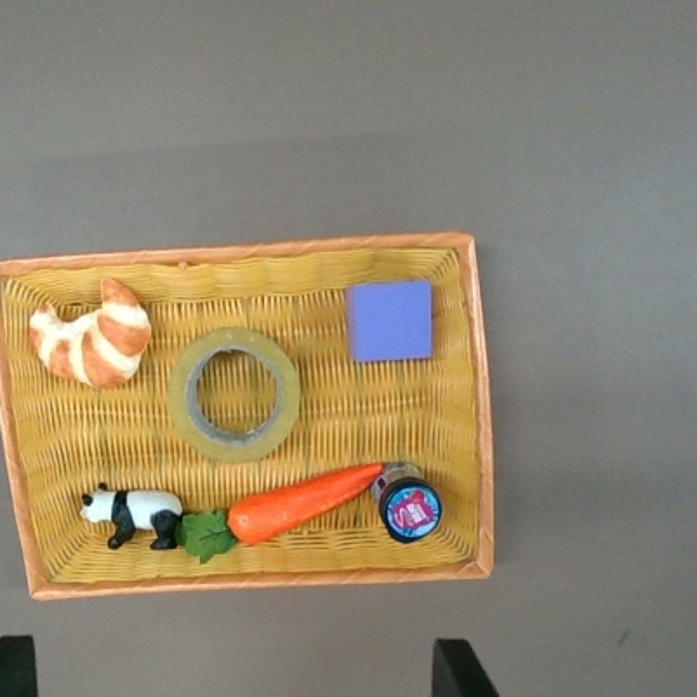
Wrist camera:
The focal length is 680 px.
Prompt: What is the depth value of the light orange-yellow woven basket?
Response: ~61.2 cm

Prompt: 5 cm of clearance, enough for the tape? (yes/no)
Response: No

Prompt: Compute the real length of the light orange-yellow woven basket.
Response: ~39.7 cm

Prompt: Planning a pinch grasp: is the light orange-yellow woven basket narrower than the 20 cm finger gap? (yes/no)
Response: No

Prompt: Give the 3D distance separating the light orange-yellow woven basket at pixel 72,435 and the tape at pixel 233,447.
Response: ~15.5 cm

